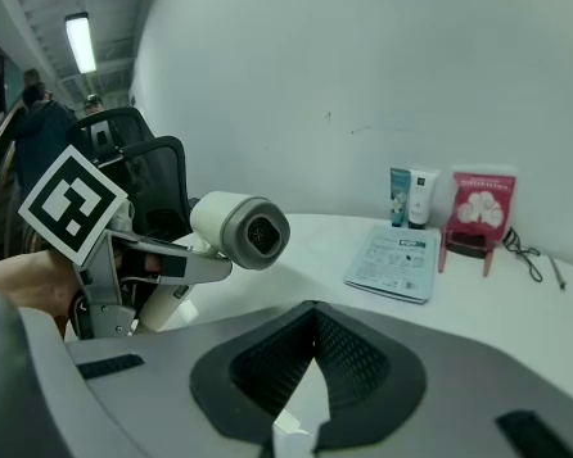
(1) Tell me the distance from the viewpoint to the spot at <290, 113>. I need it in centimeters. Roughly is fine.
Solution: Somewhere near 42 centimeters.
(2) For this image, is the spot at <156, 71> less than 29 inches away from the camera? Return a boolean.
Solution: false
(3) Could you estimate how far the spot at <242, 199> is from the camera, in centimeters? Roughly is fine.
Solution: The depth is 18 centimeters.
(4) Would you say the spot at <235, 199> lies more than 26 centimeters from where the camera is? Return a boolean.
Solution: false
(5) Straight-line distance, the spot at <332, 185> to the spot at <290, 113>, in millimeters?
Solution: Close to 203 millimeters.
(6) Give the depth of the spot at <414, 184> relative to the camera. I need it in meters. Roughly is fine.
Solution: Roughly 0.27 meters.
